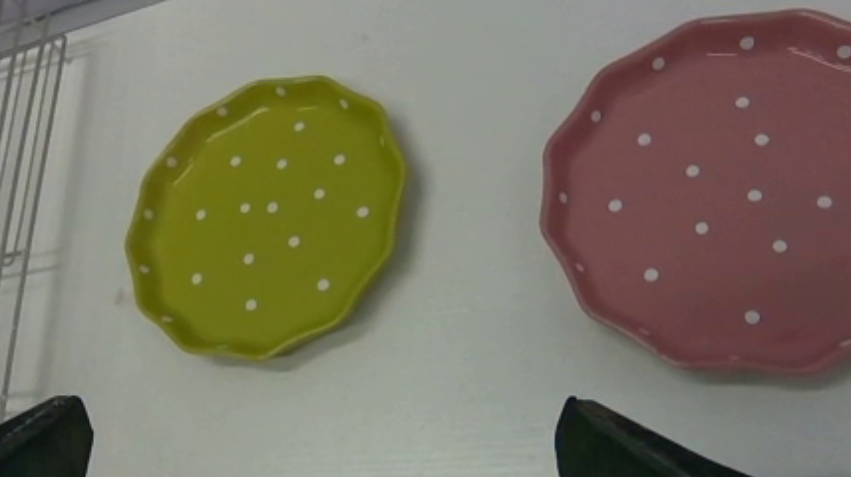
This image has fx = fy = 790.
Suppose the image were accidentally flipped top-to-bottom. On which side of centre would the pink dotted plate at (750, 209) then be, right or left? right
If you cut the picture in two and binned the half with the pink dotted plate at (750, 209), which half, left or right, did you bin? right
